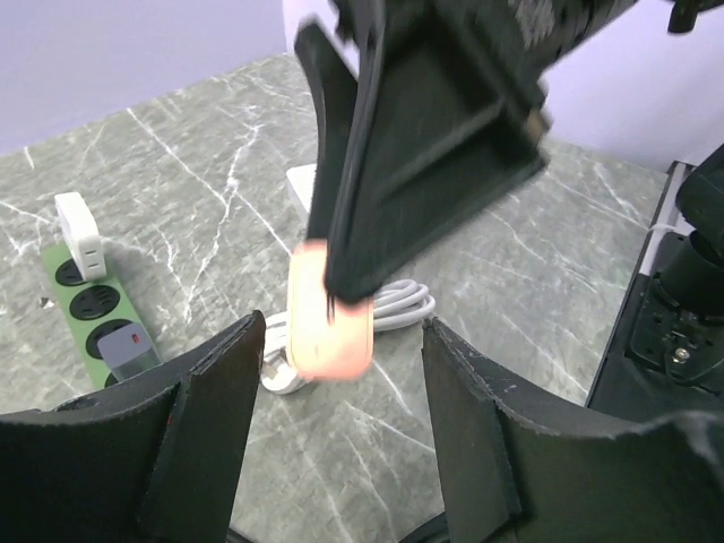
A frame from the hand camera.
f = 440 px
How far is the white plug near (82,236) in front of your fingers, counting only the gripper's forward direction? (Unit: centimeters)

14.5cm

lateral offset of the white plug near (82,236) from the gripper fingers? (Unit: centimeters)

left: 20.3cm

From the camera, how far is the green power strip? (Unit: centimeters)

33.3cm

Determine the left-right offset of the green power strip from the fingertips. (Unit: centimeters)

left: 20.1cm

